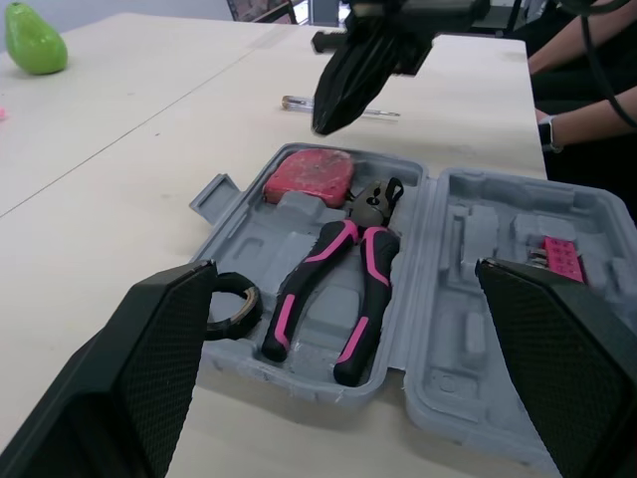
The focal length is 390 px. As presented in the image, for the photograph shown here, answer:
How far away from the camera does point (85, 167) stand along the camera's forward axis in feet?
1.14

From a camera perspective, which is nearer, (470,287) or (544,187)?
(470,287)

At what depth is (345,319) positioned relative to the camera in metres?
0.21

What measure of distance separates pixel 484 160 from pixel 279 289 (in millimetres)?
234

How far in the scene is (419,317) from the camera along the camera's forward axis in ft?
0.64

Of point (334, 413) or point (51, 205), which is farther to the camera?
point (51, 205)

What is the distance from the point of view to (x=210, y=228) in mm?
281

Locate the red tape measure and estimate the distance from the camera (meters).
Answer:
(310,176), 0.291 meters

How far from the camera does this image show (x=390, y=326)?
19.3 cm

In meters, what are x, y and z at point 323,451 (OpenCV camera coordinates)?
(0.003, 0.090, 0.165)

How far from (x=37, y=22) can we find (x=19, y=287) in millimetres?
443

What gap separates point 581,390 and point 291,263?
7.08 inches

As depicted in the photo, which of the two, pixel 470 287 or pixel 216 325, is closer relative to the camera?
pixel 216 325

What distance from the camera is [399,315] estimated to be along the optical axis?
19.8cm

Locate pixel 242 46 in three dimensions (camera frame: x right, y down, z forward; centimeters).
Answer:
(-11.9, -31.1, 62.2)

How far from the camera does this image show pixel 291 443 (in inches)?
6.61

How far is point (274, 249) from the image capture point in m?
0.25

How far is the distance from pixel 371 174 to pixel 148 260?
17.8 centimetres
